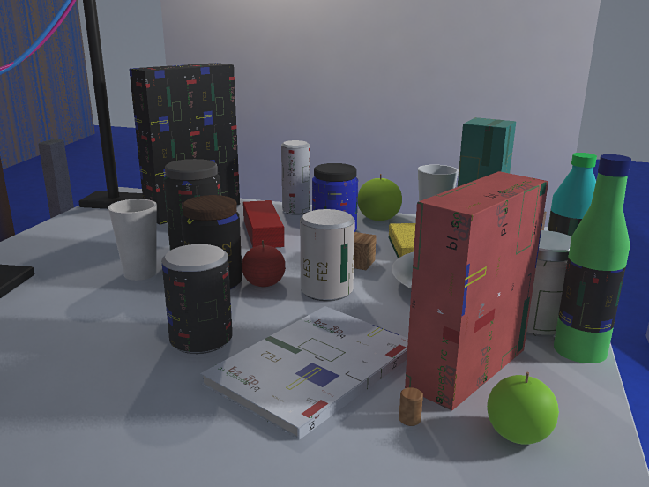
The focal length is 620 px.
How far is the cylinder near x=410, y=407 from me, looking through this camera? Tell me briefly.
Answer: The camera is 581 mm from the cylinder near x=410, y=407.
Which is the more faraway one, the can near x=326, y=254 or point x=152, y=161? Tell me briefly.
Answer: That would be point x=152, y=161.
how far is it point x=152, y=161 to point x=448, y=325
Tell me briefly.
Answer: Roughly 687 mm in a straight line.
Say the depth of point x=218, y=480. Tell me briefly.
Answer: 522 mm from the camera.
So is the bottle near x=595, y=268 further from the camera than 1600 mm, would you say?
Answer: no
